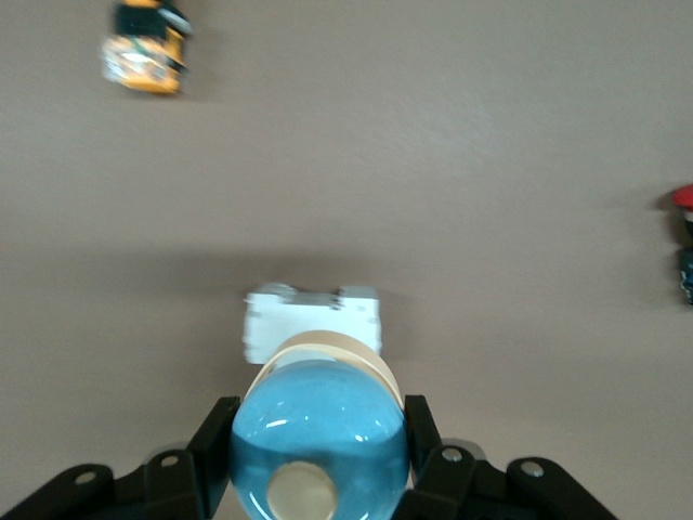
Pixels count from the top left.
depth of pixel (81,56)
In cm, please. 25.6 centimeters.
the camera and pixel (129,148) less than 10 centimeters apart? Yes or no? No.
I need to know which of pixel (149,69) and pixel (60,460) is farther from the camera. Pixel (60,460).
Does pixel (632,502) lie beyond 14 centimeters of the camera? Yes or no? Yes.
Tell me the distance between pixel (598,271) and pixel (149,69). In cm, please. 29.9 centimeters.
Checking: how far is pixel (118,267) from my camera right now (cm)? 27.4 centimeters.
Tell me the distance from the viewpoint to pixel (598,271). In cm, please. 27.2 centimeters.
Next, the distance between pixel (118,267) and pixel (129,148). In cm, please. 7.7 centimeters.
